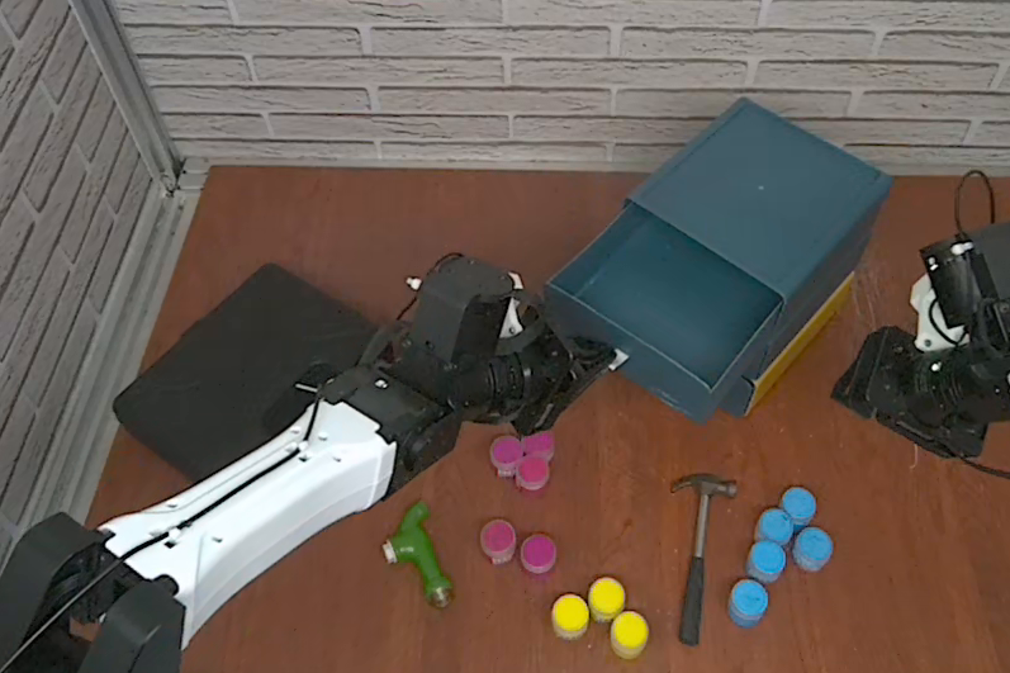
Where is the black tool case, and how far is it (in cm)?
(218, 332), 101.3 cm
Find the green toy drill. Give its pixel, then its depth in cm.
(412, 545), 88.8 cm
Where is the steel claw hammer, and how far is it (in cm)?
(705, 486), 93.4 cm
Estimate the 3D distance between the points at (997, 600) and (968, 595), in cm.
2.8
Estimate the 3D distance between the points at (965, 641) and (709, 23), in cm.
71.1
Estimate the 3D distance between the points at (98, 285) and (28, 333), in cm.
14.9
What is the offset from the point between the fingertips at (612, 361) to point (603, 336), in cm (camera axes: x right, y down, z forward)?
-0.8, -2.3, -0.4
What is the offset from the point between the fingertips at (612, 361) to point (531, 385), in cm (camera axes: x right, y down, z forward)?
-7.0, 0.8, -9.8
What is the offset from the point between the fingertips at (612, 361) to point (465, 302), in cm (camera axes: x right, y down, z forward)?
-11.2, -6.3, -19.3
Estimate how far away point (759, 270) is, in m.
0.839
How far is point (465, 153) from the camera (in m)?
1.258
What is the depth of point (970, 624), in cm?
86.4
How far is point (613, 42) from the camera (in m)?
1.124
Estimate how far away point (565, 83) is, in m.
1.166
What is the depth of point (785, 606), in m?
0.871
